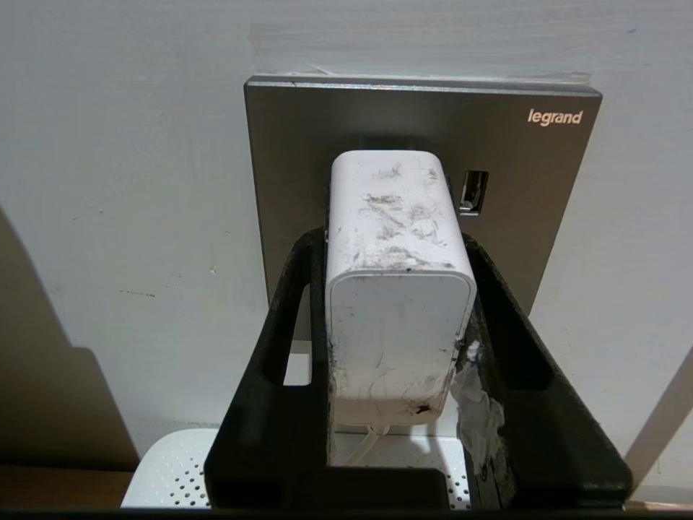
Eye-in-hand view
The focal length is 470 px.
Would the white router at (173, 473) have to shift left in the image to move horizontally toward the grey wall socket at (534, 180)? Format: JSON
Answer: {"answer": "no"}
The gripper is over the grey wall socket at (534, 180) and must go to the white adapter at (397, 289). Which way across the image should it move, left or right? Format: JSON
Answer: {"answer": "left"}
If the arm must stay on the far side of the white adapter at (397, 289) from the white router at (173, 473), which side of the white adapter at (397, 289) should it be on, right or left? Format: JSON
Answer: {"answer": "right"}
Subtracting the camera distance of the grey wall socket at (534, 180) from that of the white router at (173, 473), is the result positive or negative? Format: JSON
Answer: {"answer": "positive"}
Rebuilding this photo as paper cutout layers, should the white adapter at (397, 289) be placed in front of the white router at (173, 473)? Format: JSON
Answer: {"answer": "yes"}
